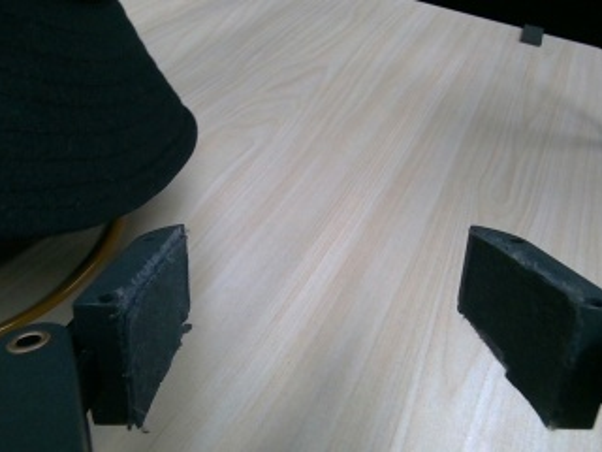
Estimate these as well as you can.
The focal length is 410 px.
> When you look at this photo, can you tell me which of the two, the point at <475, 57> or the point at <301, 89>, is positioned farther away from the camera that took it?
The point at <475, 57>.
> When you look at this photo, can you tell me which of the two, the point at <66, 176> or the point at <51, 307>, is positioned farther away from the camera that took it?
The point at <51, 307>.
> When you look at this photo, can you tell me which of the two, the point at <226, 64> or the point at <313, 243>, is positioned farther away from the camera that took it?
The point at <226, 64>.
